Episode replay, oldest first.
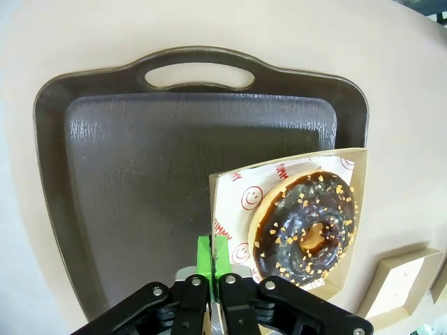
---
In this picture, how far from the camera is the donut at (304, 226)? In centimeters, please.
16.8 centimeters
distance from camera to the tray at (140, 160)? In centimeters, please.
21.9 centimeters
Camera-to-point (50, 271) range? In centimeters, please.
24.8 centimeters
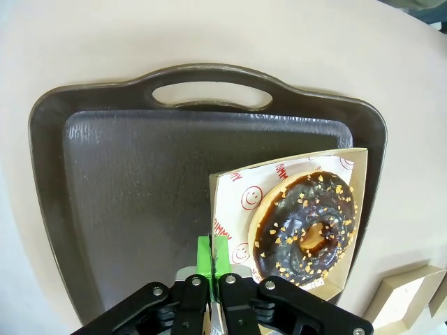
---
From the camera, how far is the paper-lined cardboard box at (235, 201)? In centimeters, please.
16.5 centimeters
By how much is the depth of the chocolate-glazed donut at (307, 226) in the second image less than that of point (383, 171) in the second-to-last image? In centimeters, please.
7.7 centimeters
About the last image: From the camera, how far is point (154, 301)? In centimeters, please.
8.6 centimeters
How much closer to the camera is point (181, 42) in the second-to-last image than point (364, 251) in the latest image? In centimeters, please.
6.2 centimeters
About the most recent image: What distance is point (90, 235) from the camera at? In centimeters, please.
21.7 centimeters
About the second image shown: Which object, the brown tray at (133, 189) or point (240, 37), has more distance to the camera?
The brown tray at (133, 189)
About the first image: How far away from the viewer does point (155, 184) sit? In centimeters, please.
22.6 centimeters
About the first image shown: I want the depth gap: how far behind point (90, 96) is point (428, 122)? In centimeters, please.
3.6 centimeters
